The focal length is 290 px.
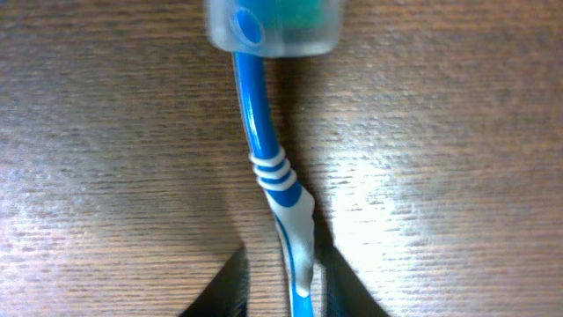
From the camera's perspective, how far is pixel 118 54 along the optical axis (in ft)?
0.215

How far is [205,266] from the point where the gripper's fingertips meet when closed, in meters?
0.026

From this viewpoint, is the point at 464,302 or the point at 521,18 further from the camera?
the point at 464,302

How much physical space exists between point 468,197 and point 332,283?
0.054 m

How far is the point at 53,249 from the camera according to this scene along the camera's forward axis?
0.304ft

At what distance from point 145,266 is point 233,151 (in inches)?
2.17

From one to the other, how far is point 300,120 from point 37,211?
83mm

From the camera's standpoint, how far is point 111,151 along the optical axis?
0.077 metres

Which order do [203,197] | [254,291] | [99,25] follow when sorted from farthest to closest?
[254,291], [203,197], [99,25]

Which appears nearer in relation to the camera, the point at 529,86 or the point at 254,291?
the point at 529,86

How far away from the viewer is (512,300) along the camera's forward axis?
0.115m

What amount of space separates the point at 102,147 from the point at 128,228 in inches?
1.12

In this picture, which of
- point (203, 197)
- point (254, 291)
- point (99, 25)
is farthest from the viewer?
point (254, 291)

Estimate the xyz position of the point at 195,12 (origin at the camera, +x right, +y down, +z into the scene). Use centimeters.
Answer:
(-1.8, -3.2, 6.2)

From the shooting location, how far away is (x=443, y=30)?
66 mm

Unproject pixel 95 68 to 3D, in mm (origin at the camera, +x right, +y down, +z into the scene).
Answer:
(-43, -21, 67)

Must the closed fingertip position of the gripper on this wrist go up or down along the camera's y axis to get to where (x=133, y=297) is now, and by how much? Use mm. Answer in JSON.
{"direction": "down", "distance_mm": 17}

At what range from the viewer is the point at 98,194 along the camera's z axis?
0.083 meters

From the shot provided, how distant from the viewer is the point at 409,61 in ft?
0.226

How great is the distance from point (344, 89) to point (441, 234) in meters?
0.063

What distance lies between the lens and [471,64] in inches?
2.75

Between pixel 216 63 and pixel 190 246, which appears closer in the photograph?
pixel 216 63

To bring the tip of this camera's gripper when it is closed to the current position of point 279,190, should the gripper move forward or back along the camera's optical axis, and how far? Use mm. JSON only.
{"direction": "back", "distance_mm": 19}

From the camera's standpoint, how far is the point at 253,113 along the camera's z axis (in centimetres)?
6.6

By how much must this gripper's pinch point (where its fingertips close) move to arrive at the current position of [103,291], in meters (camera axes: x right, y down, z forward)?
(-0.064, 0.014, 0.008)

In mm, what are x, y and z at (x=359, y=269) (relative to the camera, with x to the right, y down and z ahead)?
(29, 40, 102)

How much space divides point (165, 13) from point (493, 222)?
0.115 metres
